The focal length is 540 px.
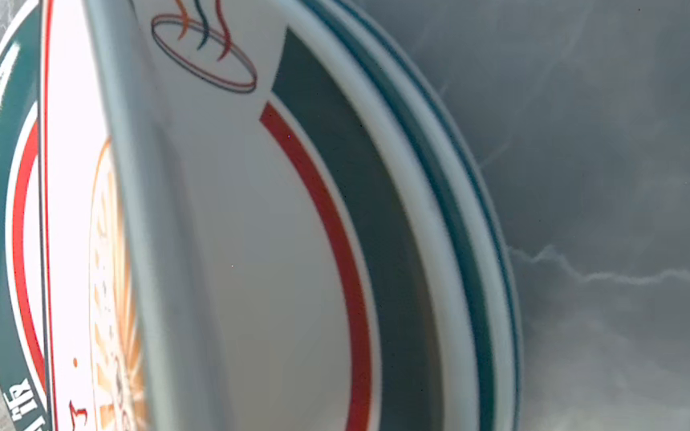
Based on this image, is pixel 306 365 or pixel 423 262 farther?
pixel 306 365

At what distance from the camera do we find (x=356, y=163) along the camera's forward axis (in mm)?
104

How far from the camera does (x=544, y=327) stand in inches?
5.06

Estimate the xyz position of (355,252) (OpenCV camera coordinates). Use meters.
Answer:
(0.001, 0.007, 0.113)

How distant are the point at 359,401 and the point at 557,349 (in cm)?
4.1

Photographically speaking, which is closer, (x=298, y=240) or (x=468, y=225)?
(x=468, y=225)

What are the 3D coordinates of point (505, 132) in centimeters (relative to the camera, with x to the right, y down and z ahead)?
(3.0, -1.6, 12.6)

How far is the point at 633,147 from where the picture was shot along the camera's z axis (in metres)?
0.117

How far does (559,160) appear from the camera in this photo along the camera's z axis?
123 millimetres

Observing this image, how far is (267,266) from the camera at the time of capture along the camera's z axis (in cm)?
12.9

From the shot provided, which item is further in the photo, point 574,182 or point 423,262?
point 574,182

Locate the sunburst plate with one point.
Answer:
(81, 216)

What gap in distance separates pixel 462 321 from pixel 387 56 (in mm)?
46

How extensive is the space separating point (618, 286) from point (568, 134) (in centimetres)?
2.8

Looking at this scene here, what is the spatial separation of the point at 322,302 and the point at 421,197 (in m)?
0.037

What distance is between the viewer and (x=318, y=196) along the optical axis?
11.6cm

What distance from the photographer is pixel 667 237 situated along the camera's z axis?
0.117 meters

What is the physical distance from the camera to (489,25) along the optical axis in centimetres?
12.4
